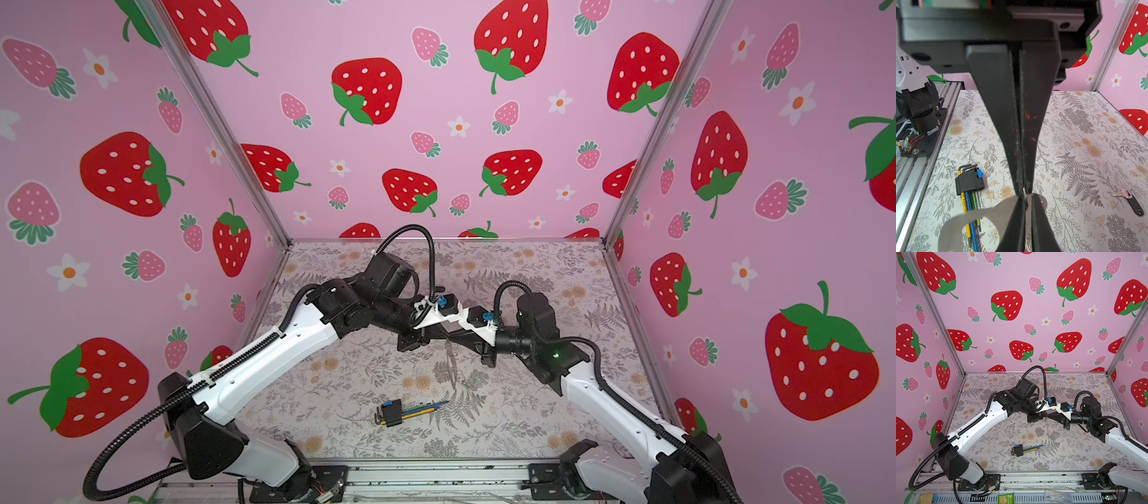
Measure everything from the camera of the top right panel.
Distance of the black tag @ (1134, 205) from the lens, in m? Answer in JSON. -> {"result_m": 0.337}
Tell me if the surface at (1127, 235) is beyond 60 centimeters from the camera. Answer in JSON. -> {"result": false}
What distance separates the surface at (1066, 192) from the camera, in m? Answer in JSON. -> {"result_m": 0.350}
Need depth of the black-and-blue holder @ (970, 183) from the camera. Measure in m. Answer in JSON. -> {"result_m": 0.327}
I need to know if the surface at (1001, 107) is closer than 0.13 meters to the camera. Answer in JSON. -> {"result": true}
